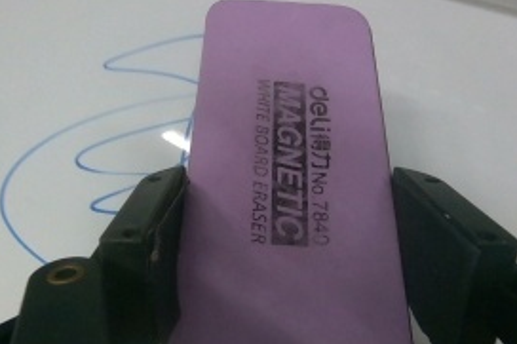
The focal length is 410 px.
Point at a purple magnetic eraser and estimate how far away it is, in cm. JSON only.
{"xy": [289, 335], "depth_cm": 8.2}
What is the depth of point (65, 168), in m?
0.18
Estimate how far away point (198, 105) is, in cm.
10.6
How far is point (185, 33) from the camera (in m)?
0.21
